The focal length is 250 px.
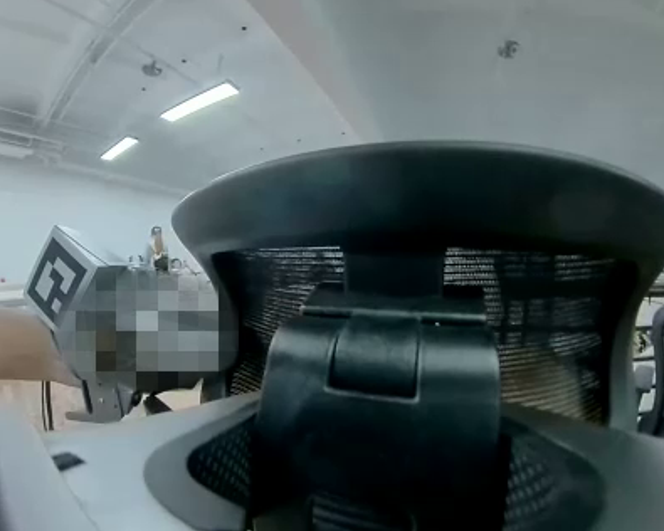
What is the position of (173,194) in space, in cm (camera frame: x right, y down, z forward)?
(-389.3, -171.8, 572.8)

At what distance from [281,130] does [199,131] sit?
5.047 feet

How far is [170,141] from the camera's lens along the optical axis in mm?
4390

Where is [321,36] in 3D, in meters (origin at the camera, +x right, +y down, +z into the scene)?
(-0.084, -1.061, 0.946)

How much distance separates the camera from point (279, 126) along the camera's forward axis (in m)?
4.165

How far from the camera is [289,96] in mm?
3313

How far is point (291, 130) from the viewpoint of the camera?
14.024 feet

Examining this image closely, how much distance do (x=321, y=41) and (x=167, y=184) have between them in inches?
251.88

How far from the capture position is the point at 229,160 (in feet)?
18.138

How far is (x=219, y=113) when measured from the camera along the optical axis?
3.672 meters

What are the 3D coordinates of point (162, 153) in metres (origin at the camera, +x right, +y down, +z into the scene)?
(-3.712, -2.364, 4.822)

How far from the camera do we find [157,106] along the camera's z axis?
3.265 meters

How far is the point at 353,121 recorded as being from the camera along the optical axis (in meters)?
1.727

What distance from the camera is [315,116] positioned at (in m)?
3.844
